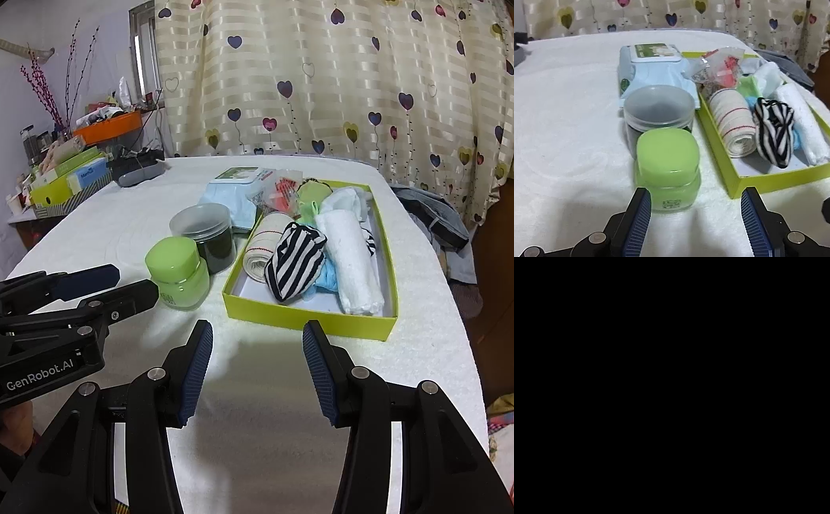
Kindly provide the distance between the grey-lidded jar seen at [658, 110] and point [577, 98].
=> Taking depth into account, the grey-lidded jar seen at [658, 110] and point [577, 98] are 177 millimetres apart.
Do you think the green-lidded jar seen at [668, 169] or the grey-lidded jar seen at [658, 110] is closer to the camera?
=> Looking at the green-lidded jar seen at [668, 169] and the grey-lidded jar seen at [658, 110], what sits nearer the lens is the green-lidded jar.
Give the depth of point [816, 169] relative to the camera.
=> The camera sees point [816, 169] at a depth of 198 millimetres.
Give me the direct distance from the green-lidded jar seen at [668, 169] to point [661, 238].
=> The straight-line distance between the green-lidded jar seen at [668, 169] and point [661, 238] is 63 millimetres.
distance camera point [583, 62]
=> From the lens, point [583, 62] is about 427 millimetres away.
